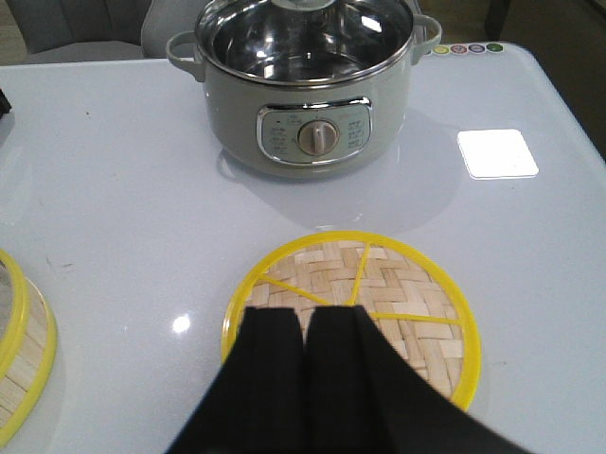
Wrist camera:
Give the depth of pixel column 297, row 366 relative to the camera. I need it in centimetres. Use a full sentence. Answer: Pixel column 297, row 366 appears at a camera distance of 9.3 cm.
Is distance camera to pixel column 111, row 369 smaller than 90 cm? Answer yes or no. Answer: yes
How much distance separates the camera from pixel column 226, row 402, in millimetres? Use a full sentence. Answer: Pixel column 226, row 402 lies at roughly 80 mm from the camera.
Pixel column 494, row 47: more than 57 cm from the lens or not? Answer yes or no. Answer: yes
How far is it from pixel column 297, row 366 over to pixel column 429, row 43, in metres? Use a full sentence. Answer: In the real scene, pixel column 297, row 366 and pixel column 429, row 43 are separated by 0.509 m, point to point.
